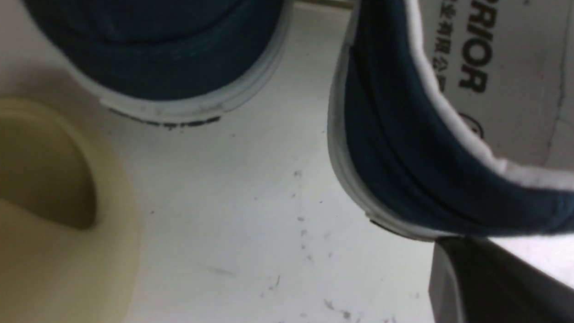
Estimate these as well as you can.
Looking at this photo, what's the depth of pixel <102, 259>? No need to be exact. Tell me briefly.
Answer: The z-distance from the camera to pixel <102, 259> is 18 centimetres.
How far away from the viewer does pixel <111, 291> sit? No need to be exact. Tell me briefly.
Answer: The z-distance from the camera to pixel <111, 291> is 18 centimetres.
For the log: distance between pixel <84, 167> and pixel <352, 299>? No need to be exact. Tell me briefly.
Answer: The estimated distance from pixel <352, 299> to pixel <84, 167> is 14 centimetres.
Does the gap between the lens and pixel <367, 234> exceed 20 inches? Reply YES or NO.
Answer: NO
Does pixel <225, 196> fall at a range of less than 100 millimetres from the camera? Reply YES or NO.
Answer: NO
